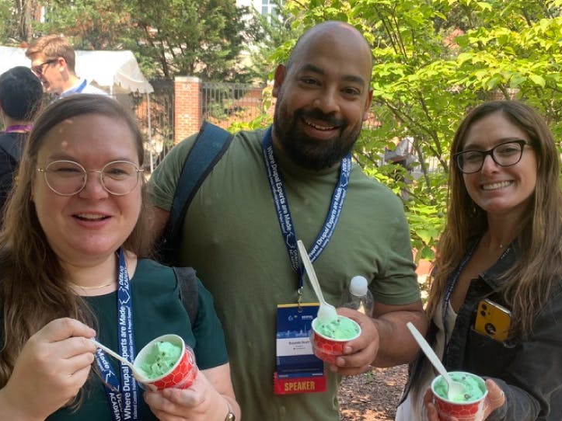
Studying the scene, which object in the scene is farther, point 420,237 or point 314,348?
point 420,237

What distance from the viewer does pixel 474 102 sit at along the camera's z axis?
3.97 metres

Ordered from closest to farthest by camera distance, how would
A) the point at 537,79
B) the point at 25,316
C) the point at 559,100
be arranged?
the point at 25,316, the point at 537,79, the point at 559,100

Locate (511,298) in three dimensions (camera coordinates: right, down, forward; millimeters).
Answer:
(798, 307, 1995)

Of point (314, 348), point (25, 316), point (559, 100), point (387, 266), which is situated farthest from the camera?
point (559, 100)

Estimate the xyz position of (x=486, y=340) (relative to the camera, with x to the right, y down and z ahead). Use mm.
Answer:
(734, 467, 2054)

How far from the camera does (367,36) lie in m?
3.97

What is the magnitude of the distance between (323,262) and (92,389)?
90 cm

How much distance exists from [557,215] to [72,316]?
5.72 feet

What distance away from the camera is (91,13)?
19782 millimetres

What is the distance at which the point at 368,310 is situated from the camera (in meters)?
2.33

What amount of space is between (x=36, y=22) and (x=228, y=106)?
824cm

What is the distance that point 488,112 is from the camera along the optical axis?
7.38 ft

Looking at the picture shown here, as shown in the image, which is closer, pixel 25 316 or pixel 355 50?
pixel 25 316

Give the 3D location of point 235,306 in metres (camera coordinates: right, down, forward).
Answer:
(-0.16, 0.33, 1.93)

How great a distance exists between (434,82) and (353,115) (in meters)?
1.89

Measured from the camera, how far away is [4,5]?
18.9 metres

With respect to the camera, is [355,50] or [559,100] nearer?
[355,50]

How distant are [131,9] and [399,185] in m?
18.5

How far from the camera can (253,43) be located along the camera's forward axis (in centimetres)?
2224

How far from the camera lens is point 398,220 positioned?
85.5 inches

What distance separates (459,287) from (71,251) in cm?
160

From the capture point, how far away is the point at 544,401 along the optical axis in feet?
6.14
